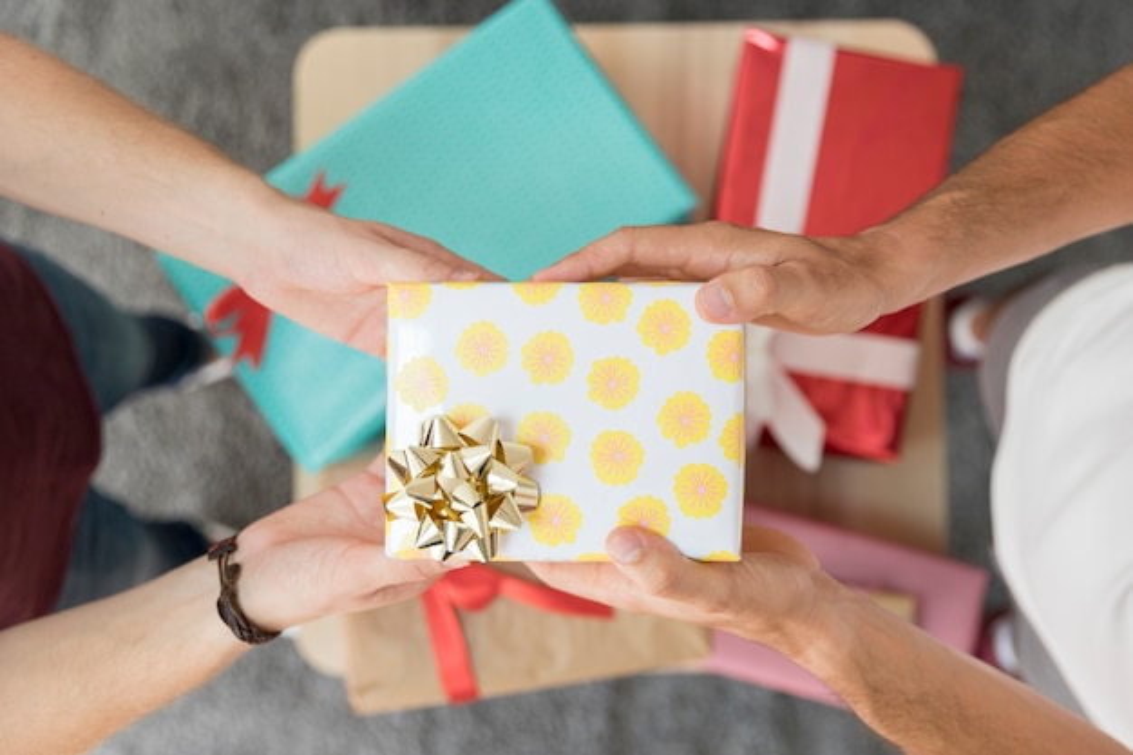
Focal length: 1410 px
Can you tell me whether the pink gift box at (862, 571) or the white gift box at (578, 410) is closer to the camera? white gift box
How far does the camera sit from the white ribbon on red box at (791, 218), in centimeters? 101
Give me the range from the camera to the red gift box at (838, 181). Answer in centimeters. 101
